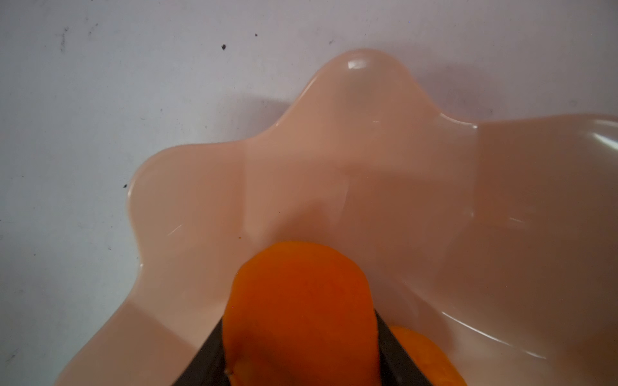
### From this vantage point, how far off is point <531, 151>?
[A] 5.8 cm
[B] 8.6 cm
B

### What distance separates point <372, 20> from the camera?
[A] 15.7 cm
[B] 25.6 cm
A

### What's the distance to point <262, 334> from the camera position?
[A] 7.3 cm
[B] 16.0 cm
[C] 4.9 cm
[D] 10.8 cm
A

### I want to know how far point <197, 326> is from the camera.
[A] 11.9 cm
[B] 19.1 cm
A

